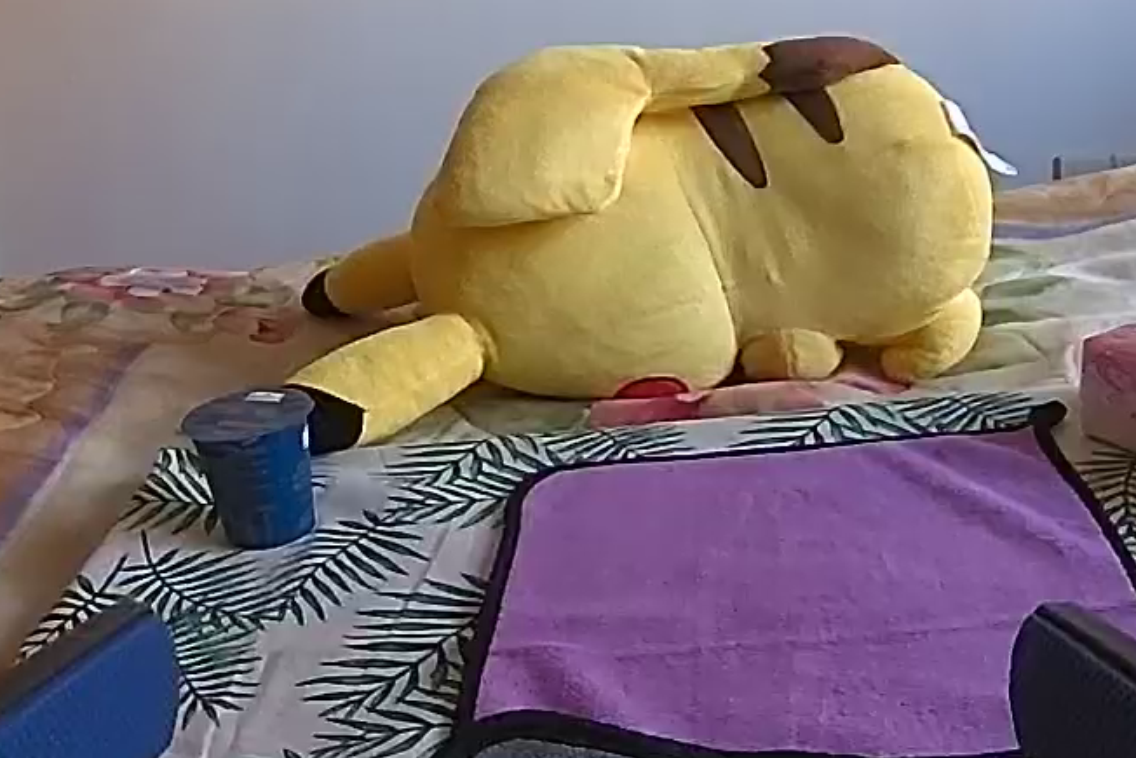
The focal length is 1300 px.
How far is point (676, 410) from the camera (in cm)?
77.6
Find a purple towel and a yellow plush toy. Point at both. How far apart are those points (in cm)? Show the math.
Purple towel: at (818, 614), depth ≈ 51.3 cm
Yellow plush toy: at (624, 213), depth ≈ 78.4 cm
Difference across the image ≈ 19.7 cm
Depth difference = 78.4 − 51.3 = 27.1 cm
Straight-line distance = √(difference across the image² + depth difference²) = √(19.7² + 27.1²) = 33.5 cm
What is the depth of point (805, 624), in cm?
50.6
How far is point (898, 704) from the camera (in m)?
0.450
